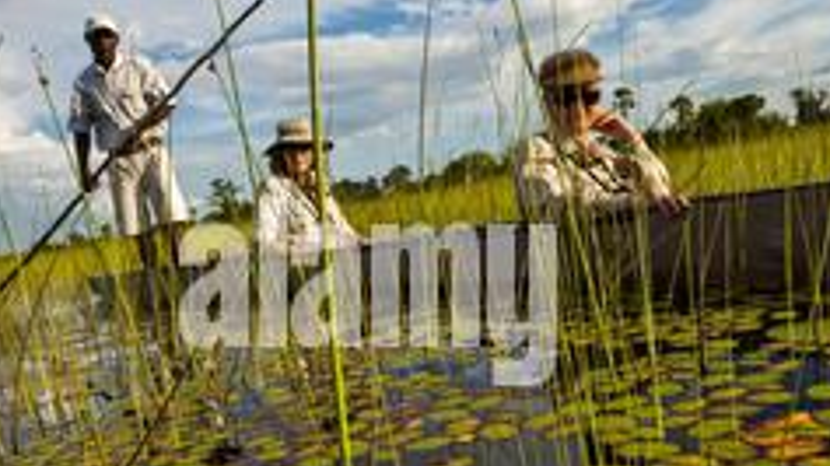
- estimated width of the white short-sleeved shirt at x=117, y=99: 1.7 ft
